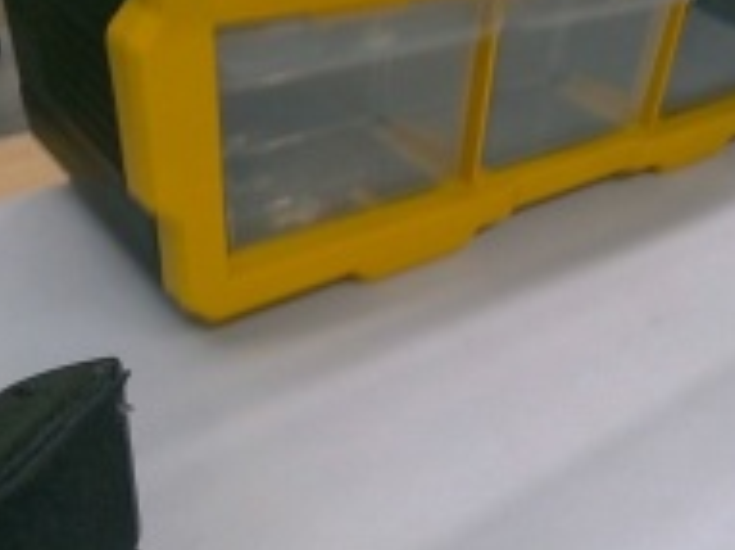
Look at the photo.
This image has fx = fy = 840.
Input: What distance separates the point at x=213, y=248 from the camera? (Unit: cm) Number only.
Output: 28.1
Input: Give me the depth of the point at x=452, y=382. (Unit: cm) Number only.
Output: 29.4
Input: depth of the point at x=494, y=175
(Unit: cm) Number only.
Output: 36.8
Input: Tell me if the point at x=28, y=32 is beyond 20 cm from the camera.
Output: yes
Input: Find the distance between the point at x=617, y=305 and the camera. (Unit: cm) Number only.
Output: 33.7
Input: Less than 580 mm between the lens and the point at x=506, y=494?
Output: yes
